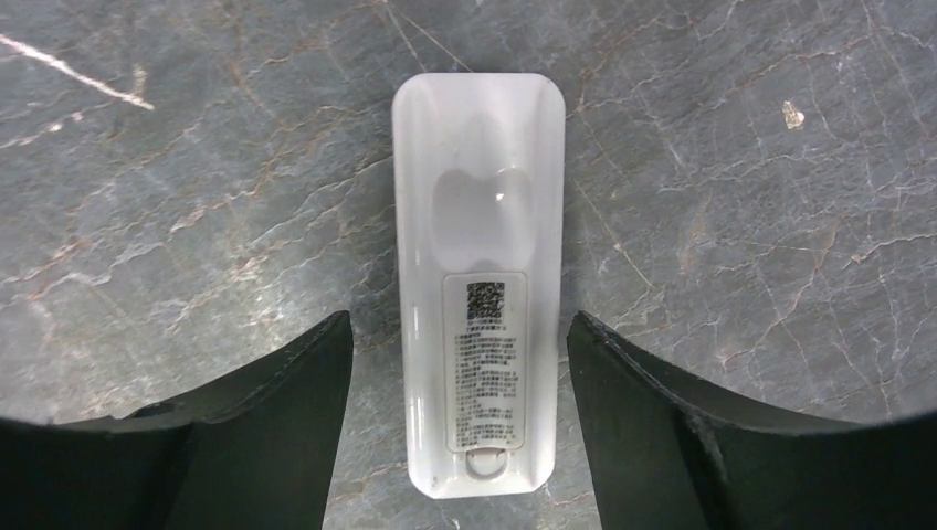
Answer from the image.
1. Teleop here, how wide is the barcode label at (483,297) so I can set the jaws?
2 centimetres
2. Check the length of the barcode label at (483,297).
5 centimetres
